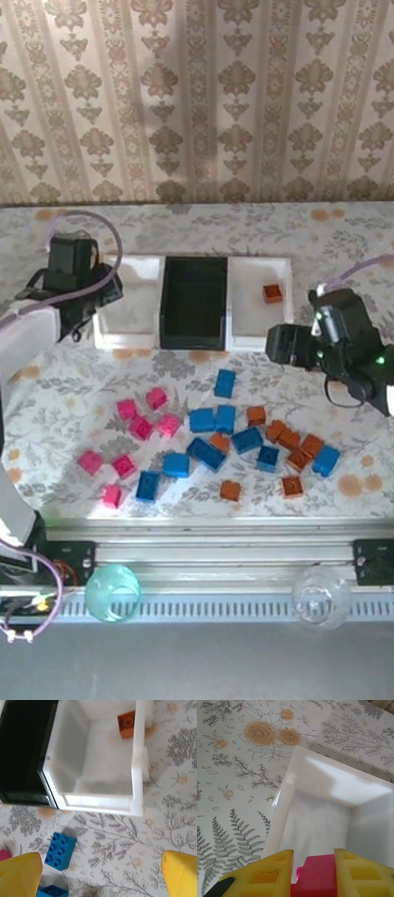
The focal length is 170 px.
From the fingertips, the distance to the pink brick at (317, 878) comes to 1.2 centimetres.
